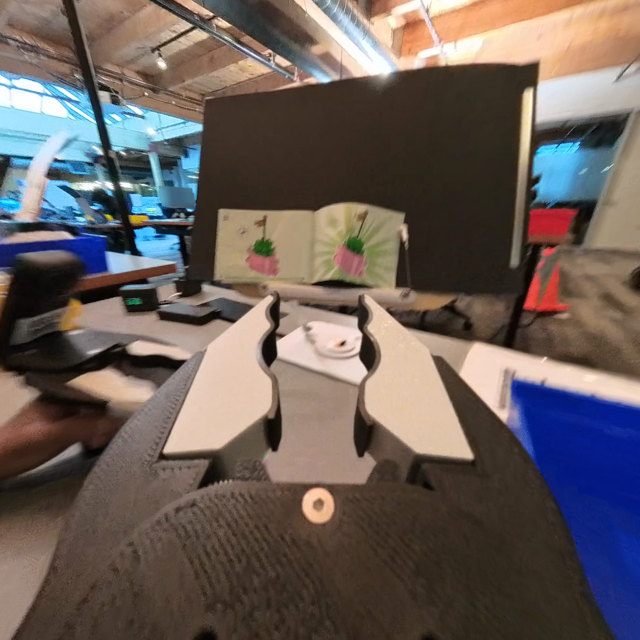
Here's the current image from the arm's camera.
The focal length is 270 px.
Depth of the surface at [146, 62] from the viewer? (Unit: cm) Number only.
488.1

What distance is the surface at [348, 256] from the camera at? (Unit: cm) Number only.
34.4

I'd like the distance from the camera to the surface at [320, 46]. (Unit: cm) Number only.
336.8

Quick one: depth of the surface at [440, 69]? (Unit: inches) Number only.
13.5

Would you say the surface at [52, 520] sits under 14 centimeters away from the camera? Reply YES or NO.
NO

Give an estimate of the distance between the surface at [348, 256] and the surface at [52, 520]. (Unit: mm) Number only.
384

